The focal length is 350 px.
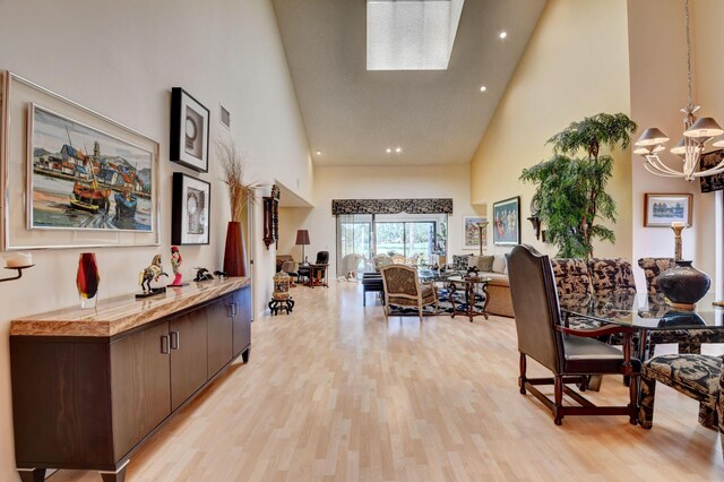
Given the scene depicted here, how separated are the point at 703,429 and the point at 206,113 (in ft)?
15.5

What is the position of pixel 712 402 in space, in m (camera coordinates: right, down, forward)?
(1.89, 0.87, 1.91)

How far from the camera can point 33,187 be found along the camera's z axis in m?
1.72

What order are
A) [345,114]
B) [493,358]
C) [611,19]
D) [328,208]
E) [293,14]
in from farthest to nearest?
[328,208] → [345,114] → [293,14] → [611,19] → [493,358]

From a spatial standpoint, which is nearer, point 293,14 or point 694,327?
point 694,327

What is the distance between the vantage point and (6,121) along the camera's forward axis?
1584 millimetres

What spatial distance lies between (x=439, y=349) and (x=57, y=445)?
10.9ft

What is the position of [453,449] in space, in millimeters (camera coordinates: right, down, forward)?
(534, 1223, 2068)

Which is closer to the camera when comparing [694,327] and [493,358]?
[694,327]

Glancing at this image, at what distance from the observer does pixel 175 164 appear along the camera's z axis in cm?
313

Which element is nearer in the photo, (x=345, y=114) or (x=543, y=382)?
(x=543, y=382)

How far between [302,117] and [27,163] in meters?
7.54

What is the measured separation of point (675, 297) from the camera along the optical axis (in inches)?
100

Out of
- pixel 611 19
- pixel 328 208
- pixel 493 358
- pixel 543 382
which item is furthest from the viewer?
pixel 328 208

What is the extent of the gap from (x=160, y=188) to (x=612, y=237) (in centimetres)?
502

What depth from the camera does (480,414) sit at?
2480 mm

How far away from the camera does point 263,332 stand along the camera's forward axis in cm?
480

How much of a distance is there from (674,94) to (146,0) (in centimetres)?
579

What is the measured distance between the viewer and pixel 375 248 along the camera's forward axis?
11062 millimetres

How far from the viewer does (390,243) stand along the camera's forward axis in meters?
11.2

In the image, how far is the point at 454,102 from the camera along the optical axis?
27.0 ft

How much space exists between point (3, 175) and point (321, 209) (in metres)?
9.23

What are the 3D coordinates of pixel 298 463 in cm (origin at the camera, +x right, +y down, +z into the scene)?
(-35, 123, 196)
